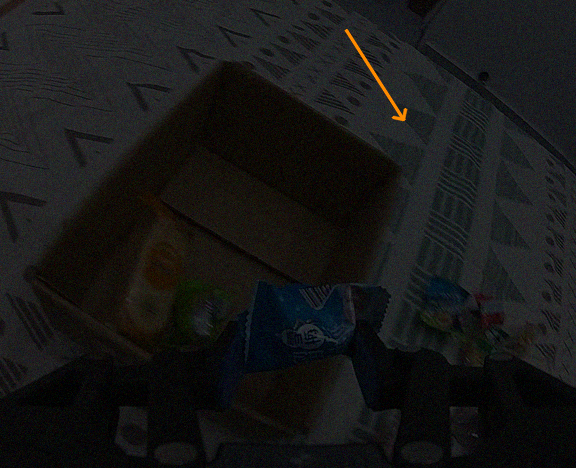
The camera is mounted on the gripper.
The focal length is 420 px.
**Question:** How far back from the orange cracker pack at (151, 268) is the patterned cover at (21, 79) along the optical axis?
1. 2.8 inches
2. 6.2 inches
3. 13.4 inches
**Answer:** 1

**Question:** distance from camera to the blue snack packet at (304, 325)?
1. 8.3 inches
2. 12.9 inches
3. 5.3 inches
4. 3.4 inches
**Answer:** 3

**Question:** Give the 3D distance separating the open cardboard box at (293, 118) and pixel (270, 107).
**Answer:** 0.7 inches

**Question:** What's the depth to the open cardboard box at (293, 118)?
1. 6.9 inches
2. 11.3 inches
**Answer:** 2

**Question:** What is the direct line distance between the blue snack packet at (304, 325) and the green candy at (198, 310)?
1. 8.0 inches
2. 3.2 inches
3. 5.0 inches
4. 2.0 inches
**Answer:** 3

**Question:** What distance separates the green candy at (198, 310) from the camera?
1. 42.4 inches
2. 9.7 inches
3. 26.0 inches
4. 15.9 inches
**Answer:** 2

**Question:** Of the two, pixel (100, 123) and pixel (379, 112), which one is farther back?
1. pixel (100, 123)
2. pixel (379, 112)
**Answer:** 2

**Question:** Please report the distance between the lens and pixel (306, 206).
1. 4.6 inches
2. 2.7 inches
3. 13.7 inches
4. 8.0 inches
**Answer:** 3

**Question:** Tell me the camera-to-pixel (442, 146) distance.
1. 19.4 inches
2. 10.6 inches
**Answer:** 1

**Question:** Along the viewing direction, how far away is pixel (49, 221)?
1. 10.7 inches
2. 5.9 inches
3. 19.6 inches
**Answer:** 1

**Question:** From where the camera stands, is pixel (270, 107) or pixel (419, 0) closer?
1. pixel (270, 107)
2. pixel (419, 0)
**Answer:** 1

